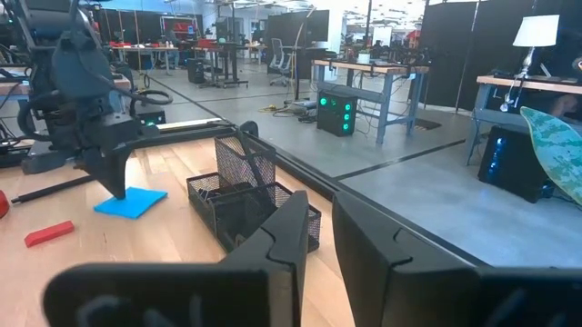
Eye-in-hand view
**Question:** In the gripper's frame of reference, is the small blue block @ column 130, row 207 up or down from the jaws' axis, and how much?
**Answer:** 167 millimetres down.

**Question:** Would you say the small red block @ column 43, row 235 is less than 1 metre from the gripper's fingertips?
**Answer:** Yes.

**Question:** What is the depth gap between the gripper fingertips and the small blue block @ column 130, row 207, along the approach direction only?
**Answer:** ~298 millimetres.

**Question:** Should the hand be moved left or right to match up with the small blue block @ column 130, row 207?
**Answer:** Left.

